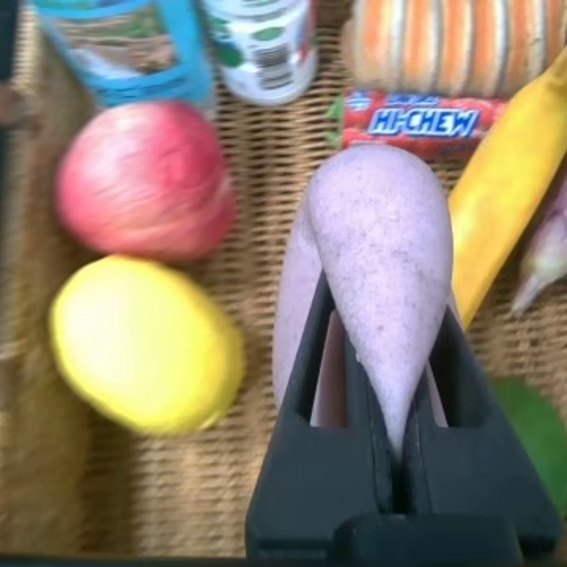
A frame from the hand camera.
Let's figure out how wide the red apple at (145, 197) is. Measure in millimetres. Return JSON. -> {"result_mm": 65}
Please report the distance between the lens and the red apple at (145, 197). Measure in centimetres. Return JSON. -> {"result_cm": 19.1}
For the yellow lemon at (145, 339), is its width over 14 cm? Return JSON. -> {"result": false}
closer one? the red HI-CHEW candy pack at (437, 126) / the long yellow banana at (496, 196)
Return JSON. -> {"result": "long yellow banana"}
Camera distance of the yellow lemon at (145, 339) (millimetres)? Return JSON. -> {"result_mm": 183}
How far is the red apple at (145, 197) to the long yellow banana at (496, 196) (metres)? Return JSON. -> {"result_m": 0.140}
